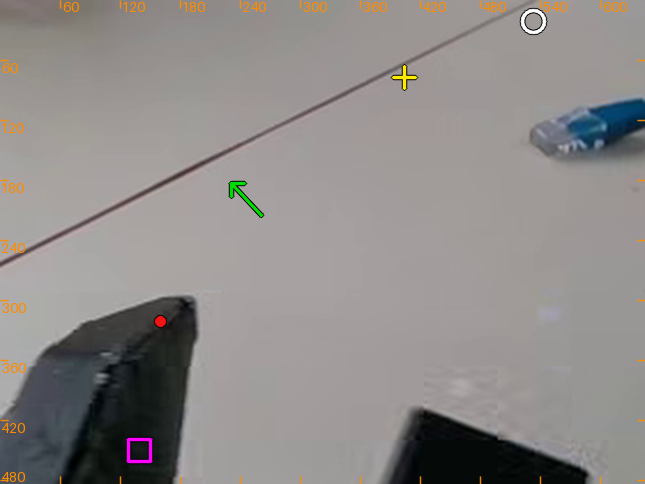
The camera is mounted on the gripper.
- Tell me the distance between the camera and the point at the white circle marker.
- roughly 365 mm
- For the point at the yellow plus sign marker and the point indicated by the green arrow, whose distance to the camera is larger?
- the point at the yellow plus sign marker
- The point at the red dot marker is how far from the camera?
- roughly 87 mm
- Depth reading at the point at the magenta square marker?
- roughly 77 mm
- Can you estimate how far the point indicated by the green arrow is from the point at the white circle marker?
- roughly 185 mm
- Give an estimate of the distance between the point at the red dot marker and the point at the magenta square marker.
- roughly 14 mm
